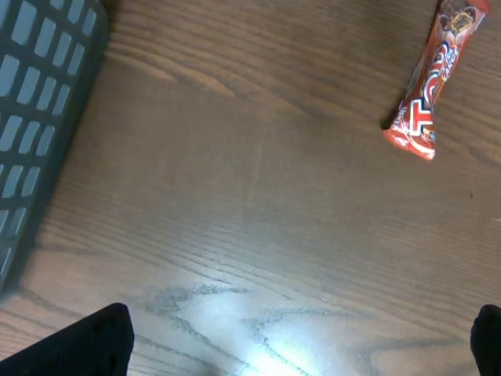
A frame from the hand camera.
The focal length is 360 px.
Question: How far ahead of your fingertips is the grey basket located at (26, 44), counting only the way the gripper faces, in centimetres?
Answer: about 18.8 cm

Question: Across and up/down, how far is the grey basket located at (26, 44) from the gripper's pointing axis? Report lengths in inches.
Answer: left: 7.3 in, up: 2.4 in

